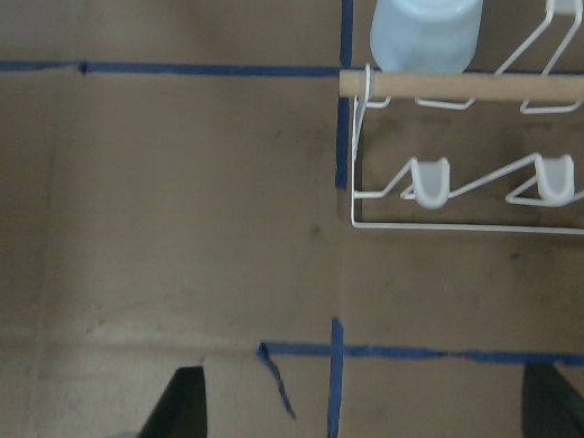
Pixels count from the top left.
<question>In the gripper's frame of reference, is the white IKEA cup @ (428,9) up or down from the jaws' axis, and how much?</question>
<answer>The gripper should go 14.5 centimetres up.</answer>
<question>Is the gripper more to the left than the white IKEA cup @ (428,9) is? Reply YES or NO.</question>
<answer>YES.</answer>
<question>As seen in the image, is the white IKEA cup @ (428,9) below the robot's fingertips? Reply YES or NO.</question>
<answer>NO.</answer>
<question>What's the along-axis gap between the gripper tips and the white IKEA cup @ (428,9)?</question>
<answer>Still 16.0 centimetres.</answer>
